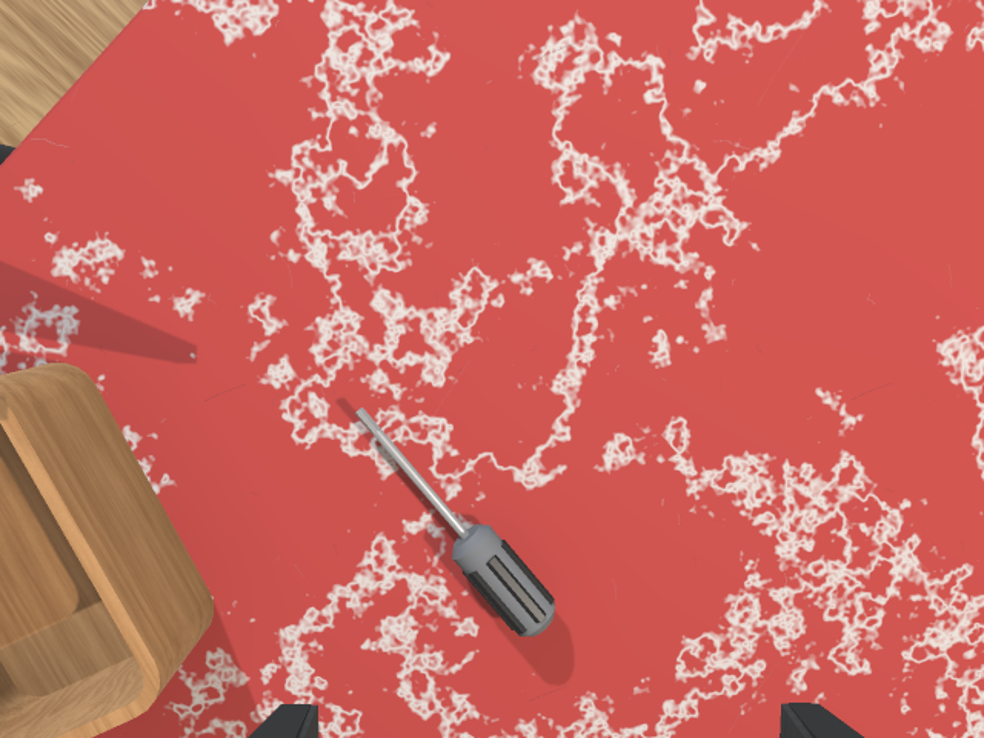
- TCP vertical move in camera frame for pixel column 780, row 5: up
- TCP vertical move in camera frame for pixel column 818, row 274: up
- TCP vertical move in camera frame for pixel column 317, row 79: up
- L/R of the bin near column 119, row 548 w.r.t. gripper: left
- tool tip to the screwdriver near column 485, row 558 (centimetres): 16.0
- pixel column 780, row 5 lateral offset from jaws (centimetres; count right as positive): 9.3
